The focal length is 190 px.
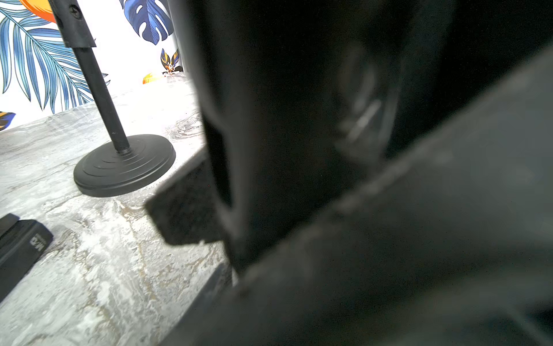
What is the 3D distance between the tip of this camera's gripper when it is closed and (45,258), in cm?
20.4

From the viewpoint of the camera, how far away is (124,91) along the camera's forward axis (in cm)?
50.3

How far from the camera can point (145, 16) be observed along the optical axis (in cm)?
55.9

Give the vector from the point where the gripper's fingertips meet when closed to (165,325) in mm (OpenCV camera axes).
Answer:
(-71, 50, 32)

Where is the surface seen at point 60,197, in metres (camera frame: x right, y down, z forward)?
(-0.237, 0.036, 0.216)

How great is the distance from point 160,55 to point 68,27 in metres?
0.53

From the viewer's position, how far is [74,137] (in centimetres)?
32.0

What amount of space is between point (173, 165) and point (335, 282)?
26.8 centimetres

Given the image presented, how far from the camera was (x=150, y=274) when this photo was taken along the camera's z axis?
152 millimetres

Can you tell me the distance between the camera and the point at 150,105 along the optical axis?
0.43 meters

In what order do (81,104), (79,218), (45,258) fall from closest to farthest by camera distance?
(45,258) < (79,218) < (81,104)

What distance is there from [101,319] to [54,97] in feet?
1.70

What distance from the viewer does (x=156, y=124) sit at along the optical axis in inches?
13.98

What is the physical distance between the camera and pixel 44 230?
16.6cm

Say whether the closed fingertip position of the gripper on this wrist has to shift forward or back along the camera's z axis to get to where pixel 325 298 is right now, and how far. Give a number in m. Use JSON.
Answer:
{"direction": "back", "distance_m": 0.062}

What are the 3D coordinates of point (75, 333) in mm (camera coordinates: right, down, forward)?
(-126, 102, 124)

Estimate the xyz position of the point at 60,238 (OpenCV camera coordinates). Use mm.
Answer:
(-193, 65, 176)

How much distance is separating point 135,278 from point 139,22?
0.66 metres

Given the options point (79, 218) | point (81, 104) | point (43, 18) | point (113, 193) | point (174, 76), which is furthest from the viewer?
point (174, 76)

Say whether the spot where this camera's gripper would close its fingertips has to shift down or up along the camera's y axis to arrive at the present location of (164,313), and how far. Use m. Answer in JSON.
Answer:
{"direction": "down", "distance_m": 0.046}

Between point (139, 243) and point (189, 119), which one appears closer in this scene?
point (139, 243)

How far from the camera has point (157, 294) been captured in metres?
0.14

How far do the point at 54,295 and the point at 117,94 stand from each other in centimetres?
48.8

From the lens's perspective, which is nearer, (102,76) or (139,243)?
(139,243)

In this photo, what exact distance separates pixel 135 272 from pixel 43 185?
7.54 inches

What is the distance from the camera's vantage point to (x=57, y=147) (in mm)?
298

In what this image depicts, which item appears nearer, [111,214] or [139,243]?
[139,243]
